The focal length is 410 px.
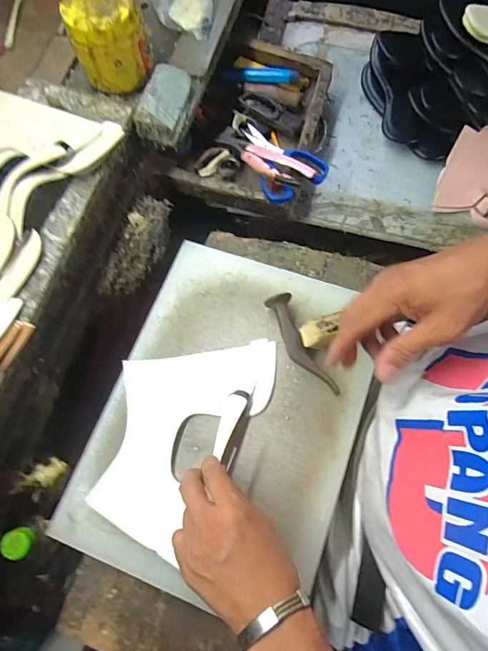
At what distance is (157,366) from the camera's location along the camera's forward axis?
0.469m

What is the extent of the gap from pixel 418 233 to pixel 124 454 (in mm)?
543

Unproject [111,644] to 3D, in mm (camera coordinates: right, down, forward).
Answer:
(-137, 330, 422)

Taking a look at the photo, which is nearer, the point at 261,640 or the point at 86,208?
the point at 261,640

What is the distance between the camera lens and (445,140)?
66.6 cm

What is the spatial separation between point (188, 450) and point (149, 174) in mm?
380

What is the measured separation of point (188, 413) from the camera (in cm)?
46.5

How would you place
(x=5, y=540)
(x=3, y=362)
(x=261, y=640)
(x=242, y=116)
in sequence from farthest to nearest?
(x=242, y=116) > (x=5, y=540) > (x=3, y=362) > (x=261, y=640)

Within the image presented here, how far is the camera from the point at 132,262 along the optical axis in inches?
22.30

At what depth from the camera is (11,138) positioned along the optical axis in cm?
48.6

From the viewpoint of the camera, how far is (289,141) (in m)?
0.690

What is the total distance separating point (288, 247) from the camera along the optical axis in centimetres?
55.5

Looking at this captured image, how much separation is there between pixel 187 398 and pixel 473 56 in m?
0.664

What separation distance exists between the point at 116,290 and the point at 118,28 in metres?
0.313

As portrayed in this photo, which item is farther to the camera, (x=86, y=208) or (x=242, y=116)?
(x=242, y=116)

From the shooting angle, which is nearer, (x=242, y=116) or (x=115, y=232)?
(x=115, y=232)

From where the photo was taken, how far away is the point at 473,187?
65.9 centimetres

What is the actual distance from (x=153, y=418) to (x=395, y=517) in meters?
0.263

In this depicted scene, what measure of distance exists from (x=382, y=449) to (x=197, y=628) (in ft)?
0.877

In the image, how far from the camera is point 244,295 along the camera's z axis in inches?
19.94

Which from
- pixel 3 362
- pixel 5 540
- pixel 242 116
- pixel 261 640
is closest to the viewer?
pixel 261 640

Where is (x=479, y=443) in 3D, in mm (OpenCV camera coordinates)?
(167, 84, 286)

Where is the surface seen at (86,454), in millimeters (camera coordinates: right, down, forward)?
(-178, 146, 463)
